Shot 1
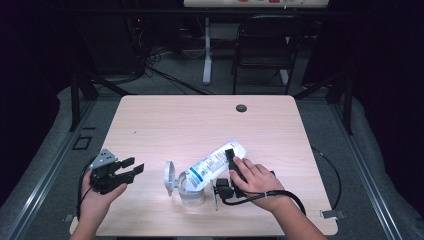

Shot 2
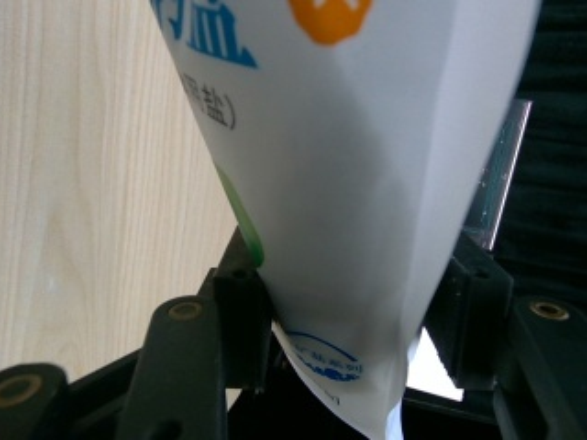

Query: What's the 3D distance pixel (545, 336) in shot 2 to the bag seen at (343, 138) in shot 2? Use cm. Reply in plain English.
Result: Pixel (545, 336) in shot 2 and the bag seen at (343, 138) in shot 2 sit about 4.4 cm from each other.
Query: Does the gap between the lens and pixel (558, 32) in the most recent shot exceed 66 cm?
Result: Yes.
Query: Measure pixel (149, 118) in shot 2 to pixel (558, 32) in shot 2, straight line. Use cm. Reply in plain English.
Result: Taking depth into account, pixel (149, 118) in shot 2 and pixel (558, 32) in shot 2 are 162.3 cm apart.
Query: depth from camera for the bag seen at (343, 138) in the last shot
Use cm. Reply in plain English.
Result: The camera sees the bag seen at (343, 138) in the last shot at a depth of 5.3 cm.
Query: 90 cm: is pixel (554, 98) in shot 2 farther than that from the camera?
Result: Yes.
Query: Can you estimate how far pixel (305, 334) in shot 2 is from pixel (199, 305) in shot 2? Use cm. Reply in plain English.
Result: Taking depth into account, pixel (199, 305) in shot 2 and pixel (305, 334) in shot 2 are 2.3 cm apart.
